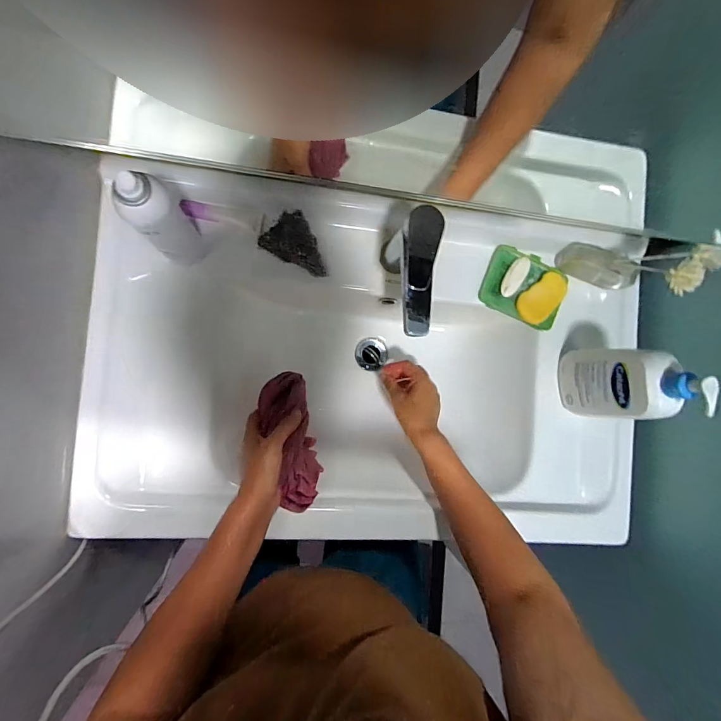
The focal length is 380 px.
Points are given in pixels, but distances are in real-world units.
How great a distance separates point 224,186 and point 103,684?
22.29 inches

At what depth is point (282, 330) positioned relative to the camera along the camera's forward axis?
61.5cm

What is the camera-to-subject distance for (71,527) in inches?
18.38

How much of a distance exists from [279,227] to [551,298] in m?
0.430

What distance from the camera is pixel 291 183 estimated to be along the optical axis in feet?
1.750

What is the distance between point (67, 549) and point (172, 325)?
304 millimetres

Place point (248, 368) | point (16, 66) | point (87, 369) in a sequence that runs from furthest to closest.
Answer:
point (248, 368), point (87, 369), point (16, 66)

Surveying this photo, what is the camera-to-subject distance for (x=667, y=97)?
652mm

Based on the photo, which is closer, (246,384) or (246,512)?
(246,512)

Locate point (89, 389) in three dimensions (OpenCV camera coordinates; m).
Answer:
(-0.338, 0.037, 0.474)

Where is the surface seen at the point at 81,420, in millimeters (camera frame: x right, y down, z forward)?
(-348, 74, 473)

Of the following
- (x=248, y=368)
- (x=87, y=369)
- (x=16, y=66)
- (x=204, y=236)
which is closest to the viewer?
(x=16, y=66)

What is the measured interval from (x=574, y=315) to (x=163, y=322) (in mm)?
625

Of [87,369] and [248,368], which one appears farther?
[248,368]

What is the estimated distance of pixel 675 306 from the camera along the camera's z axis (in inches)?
21.80

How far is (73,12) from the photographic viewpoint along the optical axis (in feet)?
1.344

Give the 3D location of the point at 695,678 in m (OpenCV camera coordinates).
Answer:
(0.414, 0.393, 0.469)

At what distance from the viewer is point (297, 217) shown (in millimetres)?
501

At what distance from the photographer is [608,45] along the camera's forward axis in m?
0.775

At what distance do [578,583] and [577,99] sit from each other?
95.1cm

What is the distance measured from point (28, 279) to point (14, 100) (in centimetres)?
18.0

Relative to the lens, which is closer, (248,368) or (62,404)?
(62,404)

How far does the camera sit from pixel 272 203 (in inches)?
21.15
